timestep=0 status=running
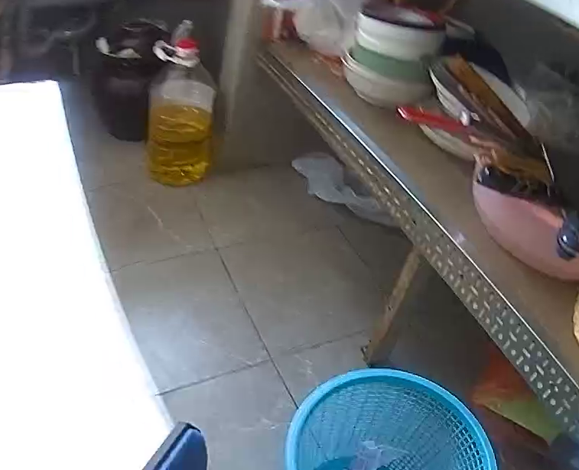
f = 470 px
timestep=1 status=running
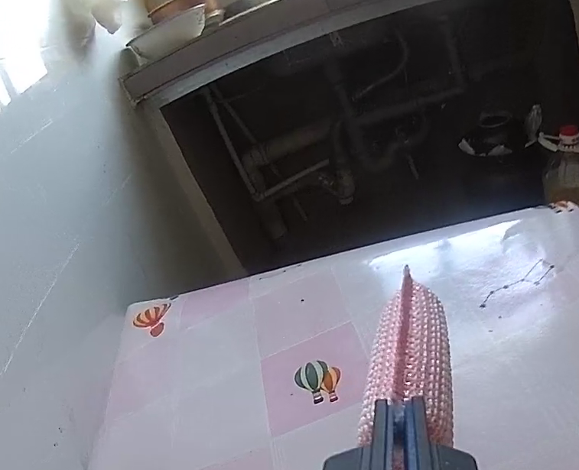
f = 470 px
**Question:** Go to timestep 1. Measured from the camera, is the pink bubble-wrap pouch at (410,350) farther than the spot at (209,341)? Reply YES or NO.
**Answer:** NO

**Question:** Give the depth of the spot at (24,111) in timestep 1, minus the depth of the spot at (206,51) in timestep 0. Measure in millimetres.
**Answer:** -530

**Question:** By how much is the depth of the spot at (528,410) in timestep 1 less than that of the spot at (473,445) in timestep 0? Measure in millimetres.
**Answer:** 238

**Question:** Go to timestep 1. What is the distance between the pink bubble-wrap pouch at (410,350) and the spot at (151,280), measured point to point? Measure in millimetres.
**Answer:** 734

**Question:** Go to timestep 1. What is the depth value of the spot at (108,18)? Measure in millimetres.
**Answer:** 867

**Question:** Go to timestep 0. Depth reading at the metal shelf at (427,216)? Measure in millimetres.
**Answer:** 576

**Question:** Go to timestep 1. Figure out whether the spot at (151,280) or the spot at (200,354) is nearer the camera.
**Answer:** spot at (200,354)

